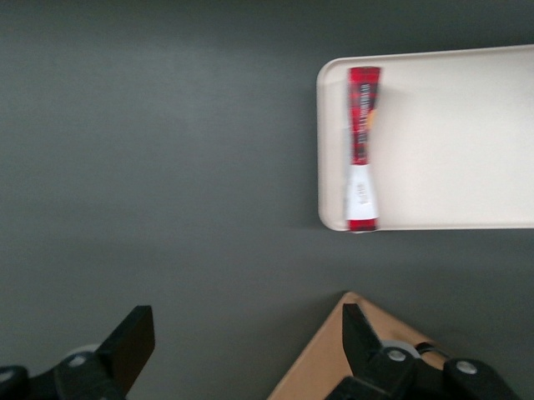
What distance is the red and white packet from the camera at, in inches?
16.4 inches
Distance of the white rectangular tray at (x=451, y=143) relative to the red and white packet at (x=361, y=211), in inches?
7.9 inches
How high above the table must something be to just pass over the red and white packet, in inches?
4.3 inches
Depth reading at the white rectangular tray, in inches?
19.2 inches
